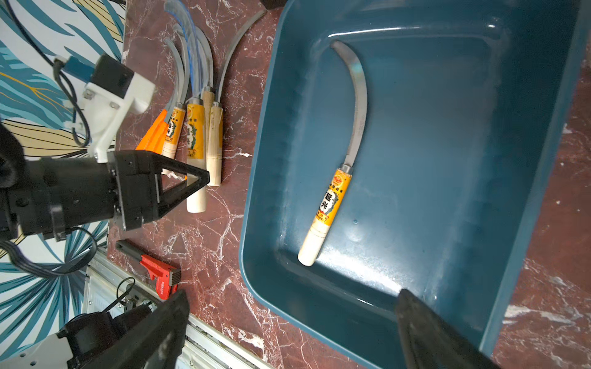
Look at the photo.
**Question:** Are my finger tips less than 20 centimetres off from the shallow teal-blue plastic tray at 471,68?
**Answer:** No

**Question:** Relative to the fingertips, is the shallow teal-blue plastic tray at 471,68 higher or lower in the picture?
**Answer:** Higher

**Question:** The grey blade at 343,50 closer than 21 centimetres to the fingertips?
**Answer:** No

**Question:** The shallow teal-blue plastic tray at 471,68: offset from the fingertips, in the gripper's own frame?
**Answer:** Right by 18.8 centimetres, up by 9.0 centimetres, forward by 18.3 centimetres

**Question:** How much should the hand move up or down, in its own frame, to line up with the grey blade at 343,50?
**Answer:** Up by 11.0 centimetres

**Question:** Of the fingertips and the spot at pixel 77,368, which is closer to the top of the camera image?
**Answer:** The fingertips

